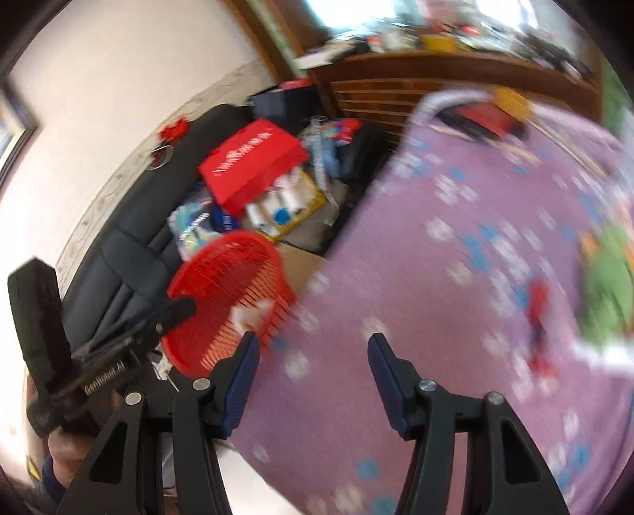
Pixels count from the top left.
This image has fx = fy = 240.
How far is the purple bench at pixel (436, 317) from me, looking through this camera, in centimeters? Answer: The depth is 20.2 cm.
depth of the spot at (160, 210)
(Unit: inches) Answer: Its depth is about 35.1 in.
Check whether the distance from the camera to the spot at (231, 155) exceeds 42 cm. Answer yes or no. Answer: Yes.
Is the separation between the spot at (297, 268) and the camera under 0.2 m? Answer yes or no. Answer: No.
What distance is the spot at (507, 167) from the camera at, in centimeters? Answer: The camera is 24.2 cm from the spot at (507, 167).
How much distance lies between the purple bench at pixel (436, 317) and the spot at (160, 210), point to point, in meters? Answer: I'd say 1.090 m.
